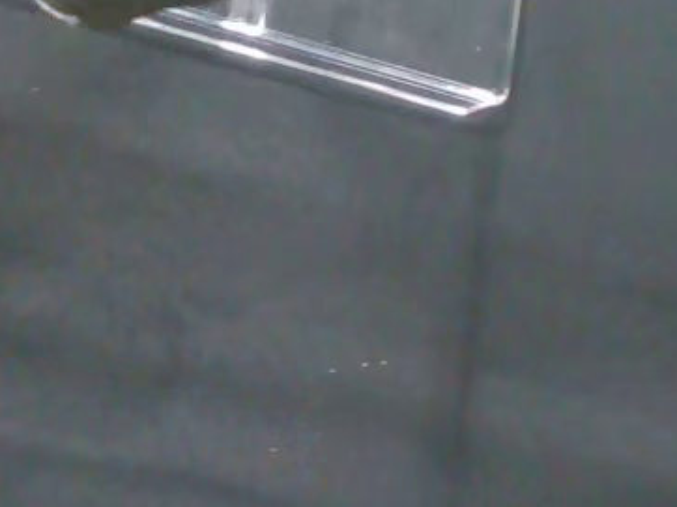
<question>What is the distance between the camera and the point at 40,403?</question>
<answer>Approximately 312 mm</answer>
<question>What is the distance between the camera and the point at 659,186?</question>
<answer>Approximately 410 mm</answer>
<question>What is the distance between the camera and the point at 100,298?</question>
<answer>Approximately 336 mm</answer>
